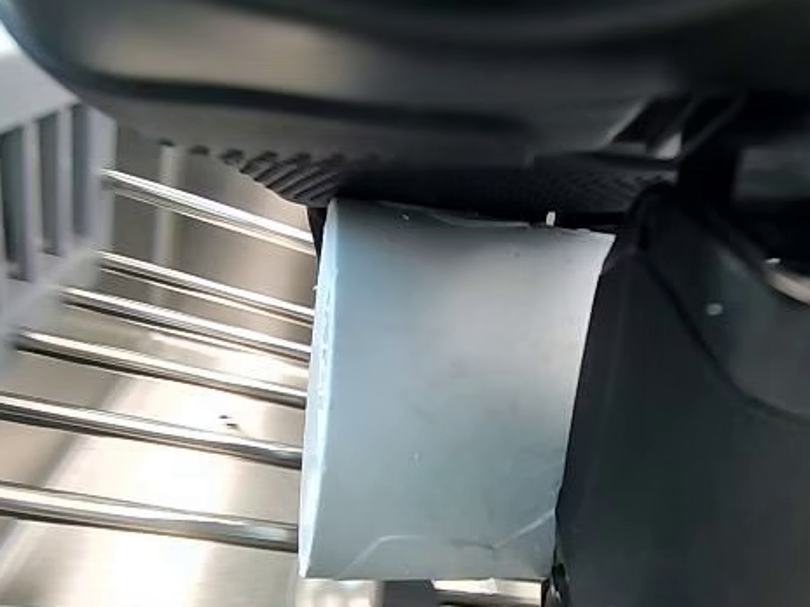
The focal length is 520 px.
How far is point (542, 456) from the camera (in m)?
0.076
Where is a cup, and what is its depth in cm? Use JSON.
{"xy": [440, 393], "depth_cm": 7.5}
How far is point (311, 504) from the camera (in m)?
0.082
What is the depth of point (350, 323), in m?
0.075
